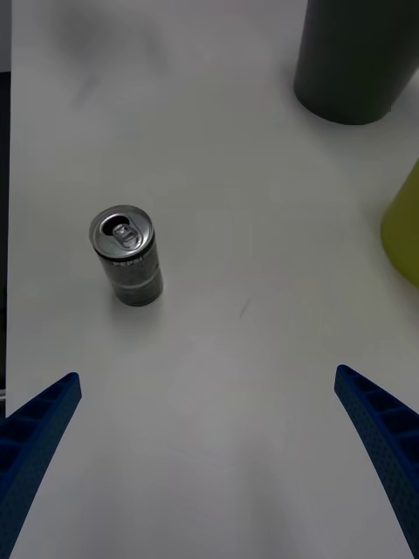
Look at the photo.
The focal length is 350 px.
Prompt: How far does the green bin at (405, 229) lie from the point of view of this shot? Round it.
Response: The depth is 36cm.

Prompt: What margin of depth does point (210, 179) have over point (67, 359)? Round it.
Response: Something like 12cm.

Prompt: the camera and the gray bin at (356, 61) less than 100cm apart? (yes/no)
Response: yes

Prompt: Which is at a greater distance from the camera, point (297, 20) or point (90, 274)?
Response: Point (297, 20).

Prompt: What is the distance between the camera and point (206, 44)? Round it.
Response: About 58cm from the camera.

